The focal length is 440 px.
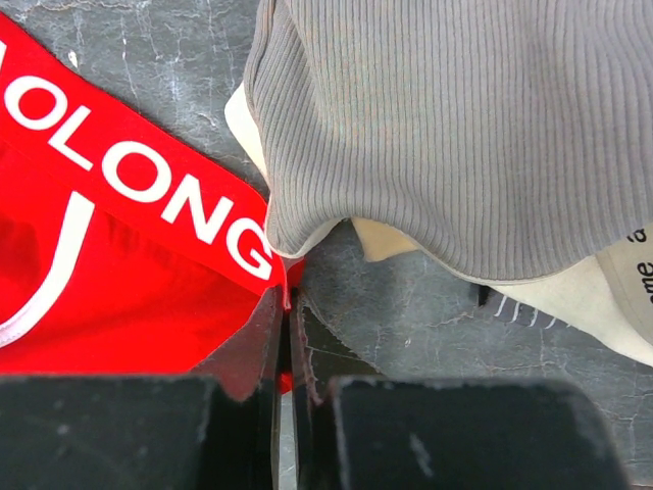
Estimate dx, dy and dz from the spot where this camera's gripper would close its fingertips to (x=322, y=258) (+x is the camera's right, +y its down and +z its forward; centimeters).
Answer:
(1.2, -1.2, 1.2)

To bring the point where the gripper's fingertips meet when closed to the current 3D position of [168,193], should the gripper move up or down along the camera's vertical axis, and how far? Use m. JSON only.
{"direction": "up", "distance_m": 0.036}

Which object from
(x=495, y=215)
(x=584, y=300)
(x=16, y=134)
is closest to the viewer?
(x=495, y=215)

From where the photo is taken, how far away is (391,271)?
0.161 meters

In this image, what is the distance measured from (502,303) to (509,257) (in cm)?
6.0

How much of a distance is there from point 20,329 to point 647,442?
0.765ft

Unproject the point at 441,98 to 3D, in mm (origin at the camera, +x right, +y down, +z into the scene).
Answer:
(27, -35, 108)

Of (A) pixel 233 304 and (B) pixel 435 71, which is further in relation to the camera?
(A) pixel 233 304

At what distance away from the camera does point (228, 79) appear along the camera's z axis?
0.154 meters

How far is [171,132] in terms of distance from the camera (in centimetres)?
15.6

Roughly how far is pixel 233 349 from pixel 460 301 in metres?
0.098

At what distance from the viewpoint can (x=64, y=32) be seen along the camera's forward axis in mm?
152

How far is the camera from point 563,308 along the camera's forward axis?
0.135 metres

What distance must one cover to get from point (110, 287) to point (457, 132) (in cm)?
12.8

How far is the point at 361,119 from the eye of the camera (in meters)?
0.113

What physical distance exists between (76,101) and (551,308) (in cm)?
17.4

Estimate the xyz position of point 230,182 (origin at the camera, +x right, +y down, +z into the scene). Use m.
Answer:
(-0.034, -0.022, 0.154)

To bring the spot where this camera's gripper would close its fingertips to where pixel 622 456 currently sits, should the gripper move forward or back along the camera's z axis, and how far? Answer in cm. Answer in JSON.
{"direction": "forward", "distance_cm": 1.9}

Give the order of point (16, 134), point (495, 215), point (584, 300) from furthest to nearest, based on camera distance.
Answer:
1. point (16, 134)
2. point (584, 300)
3. point (495, 215)

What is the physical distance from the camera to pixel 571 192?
9.7cm

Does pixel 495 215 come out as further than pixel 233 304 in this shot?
No

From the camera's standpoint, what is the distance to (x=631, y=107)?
89 mm

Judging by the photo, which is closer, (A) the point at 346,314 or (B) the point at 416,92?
(B) the point at 416,92

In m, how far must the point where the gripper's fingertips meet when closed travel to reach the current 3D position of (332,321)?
0.024

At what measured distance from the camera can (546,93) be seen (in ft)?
0.327

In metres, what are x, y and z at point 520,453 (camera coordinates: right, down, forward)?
(0.013, 0.015, 0.032)

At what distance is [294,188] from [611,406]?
14.1 cm
